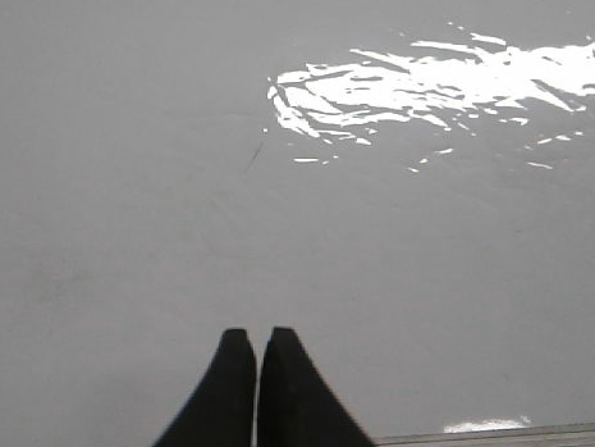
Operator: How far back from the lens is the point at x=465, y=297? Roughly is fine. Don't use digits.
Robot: Twenty-seven centimetres.
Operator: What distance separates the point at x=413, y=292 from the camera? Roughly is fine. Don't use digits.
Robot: Twenty-seven centimetres.
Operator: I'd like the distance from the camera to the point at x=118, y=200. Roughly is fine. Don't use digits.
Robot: Twenty-seven centimetres.
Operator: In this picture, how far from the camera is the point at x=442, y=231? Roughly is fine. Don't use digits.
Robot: Twenty-eight centimetres.
